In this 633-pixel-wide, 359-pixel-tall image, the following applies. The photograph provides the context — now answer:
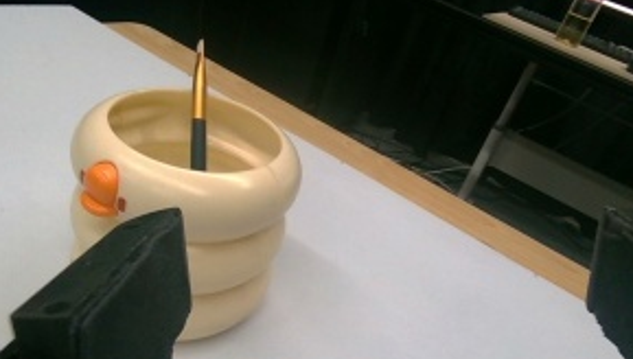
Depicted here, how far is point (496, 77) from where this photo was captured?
1967 mm

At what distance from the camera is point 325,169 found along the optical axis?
0.44 m

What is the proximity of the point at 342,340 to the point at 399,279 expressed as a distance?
0.08m

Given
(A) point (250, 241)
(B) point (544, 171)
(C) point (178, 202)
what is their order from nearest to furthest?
(C) point (178, 202), (A) point (250, 241), (B) point (544, 171)

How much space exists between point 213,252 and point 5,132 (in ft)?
0.77

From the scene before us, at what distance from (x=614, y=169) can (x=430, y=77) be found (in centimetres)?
85.4

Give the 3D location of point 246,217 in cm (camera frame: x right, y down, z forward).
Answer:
(-3.0, 1.7, 20.5)

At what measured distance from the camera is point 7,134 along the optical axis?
0.35m

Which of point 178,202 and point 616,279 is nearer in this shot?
point 616,279

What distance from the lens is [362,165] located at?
0.51 m

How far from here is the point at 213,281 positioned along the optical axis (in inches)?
8.59

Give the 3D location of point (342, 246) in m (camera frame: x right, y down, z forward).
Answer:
(0.020, 0.049, 0.348)

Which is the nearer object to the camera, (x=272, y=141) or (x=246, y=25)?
(x=272, y=141)

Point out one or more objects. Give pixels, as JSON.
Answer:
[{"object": "pot", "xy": [182, 209]}]

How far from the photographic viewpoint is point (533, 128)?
1.71 meters

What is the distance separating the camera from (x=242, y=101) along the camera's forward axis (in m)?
0.56

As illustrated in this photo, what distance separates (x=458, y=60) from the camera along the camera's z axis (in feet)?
6.67

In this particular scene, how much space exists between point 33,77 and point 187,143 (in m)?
0.24
